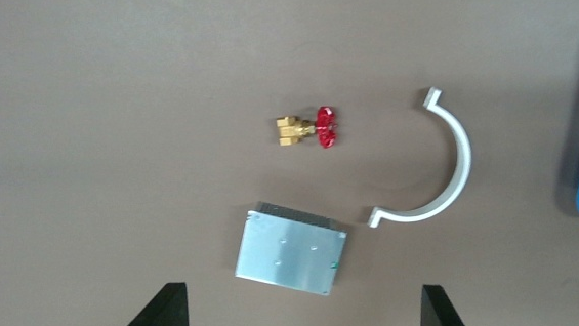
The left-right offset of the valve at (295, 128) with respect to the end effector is 1.3 inches to the left.
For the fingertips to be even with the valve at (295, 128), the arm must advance 13.4 inches.
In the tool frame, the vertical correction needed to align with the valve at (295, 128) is 2.6 inches up.
